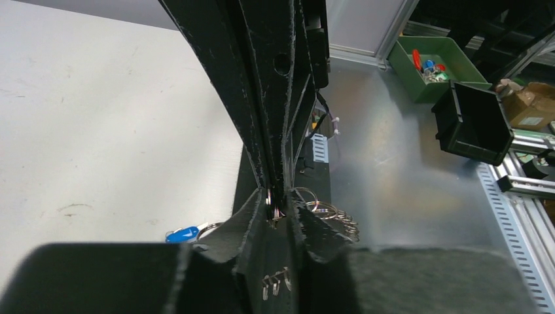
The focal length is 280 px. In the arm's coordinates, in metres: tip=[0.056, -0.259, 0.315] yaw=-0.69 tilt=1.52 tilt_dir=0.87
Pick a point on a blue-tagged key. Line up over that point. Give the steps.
Blue-tagged key: at (184, 233)
Spot straight below the gripper: (277, 195)
Gap right in the picture ≈ -0.090 m
Gap up in the picture ≈ 0.086 m (as if seen from straight overhead; perspective puts the point's pixel below the landing spot)
Picture right, in the arm's axes = (cos(yaw), sin(yaw)) = (cos(-0.69), sin(-0.69)) = (0.771, -0.637)
Picture up, in the arm's axes = (-sin(yaw), cos(yaw)) = (0.637, 0.771)
Move = gap right * picture right + gap up * picture up = -0.090 * (0.771, -0.637) + 0.086 * (0.637, 0.771) = (-0.015, 0.124) m
New position = tip + move = (0.056, -0.259) + (-0.015, 0.124) = (0.041, -0.135) m
Length of the move = sqrt((-0.015)^2 + 0.124^2) = 0.125 m
Already lined up (within 0.02 m)? 0.125 >= 0.02, so no
